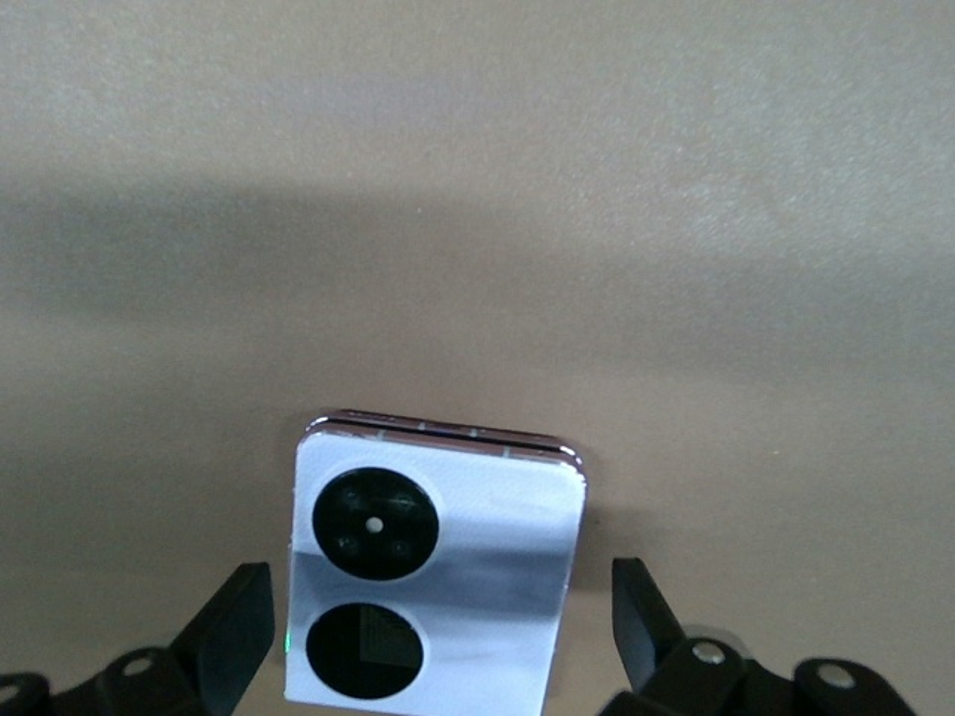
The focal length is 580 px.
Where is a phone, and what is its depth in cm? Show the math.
Location: (436, 530)
Opposite edges: (291, 552), (568, 585)
Span in the image = √((568 − 291)² + (585 − 552)²) = 279 px
Physical span ≈ 7.0 cm
Distance = focal length × physical span ÷ span in the image = 580 × 7.0 ÷ 279 = 14.6 cm
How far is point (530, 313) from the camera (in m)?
0.147
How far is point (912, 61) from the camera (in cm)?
13.0
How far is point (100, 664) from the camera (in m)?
0.175
